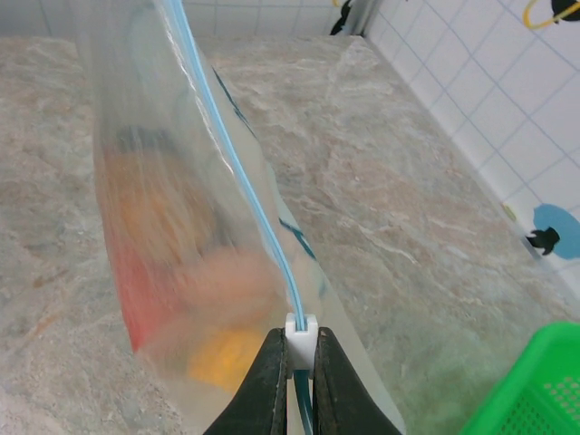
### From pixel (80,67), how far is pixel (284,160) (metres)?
~0.321 m

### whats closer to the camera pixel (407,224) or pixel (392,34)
pixel (407,224)

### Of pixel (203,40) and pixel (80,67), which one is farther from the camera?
pixel (203,40)

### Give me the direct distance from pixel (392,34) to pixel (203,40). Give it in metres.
~0.387 m

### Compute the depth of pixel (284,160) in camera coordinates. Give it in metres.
~0.498 m

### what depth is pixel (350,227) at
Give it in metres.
~0.462 m

